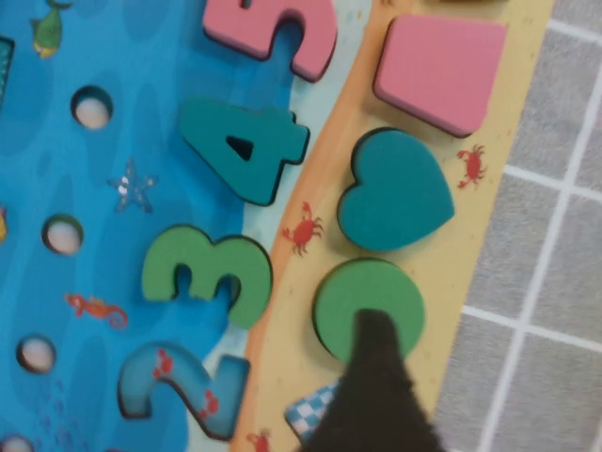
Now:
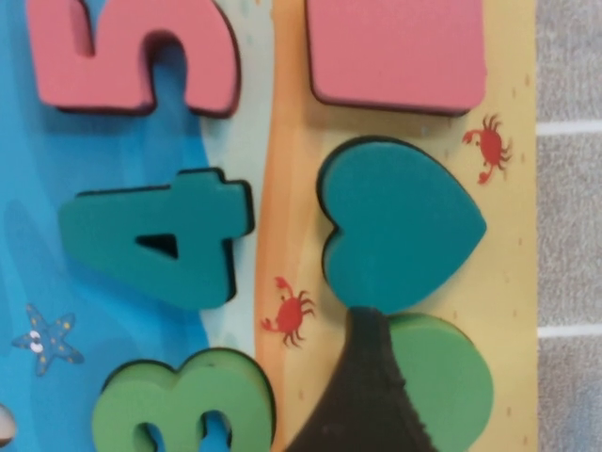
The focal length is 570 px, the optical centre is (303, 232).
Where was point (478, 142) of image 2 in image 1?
[466, 160]
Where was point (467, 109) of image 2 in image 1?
[466, 134]
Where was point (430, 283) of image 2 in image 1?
[406, 238]
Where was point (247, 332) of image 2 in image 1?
[271, 234]
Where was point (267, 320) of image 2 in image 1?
[287, 230]
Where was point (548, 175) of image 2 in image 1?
[503, 202]
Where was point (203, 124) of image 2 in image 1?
[294, 82]
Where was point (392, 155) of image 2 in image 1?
[411, 144]
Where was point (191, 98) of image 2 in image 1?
[297, 59]
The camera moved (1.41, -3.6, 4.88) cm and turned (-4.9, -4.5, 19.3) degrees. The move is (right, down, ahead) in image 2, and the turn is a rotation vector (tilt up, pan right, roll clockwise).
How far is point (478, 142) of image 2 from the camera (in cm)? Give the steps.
In image 1: (466, 160)
Lens distortion: small
Corrected for the turn = (466, 160) rotated by (4.9, 4.5, -19.3) degrees = (475, 48)
Disparity in y = 48 - 142 = -94 px
Pixels from centre = 48 - 232 = -184 px
Depth = (focal length * move down - pixels from centre * move ahead) / disparity = (570 * (-3.6) - (-184) * 4.88) / (-94) = (-2052 - (-897.92)) / (-94) = -1154.08 / (-94) = 12.3 cm
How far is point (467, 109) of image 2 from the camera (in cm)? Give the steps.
In image 1: (466, 134)
Lens distortion: small
Corrected for the turn = (466, 134) rotated by (4.9, 4.5, -19.3) degrees = (467, 22)
Disparity in y = 22 - 109 = -87 px
Pixels from centre = 22 - 232 = -210 px
Depth = (focal length * move down - pixels from centre * move ahead) / disparity = (570 * (-3.6) - (-210) * 4.88) / (-87) = (-2052 - (-1024.8)) / (-87) = -1027.2 / (-87) = 11.8 cm
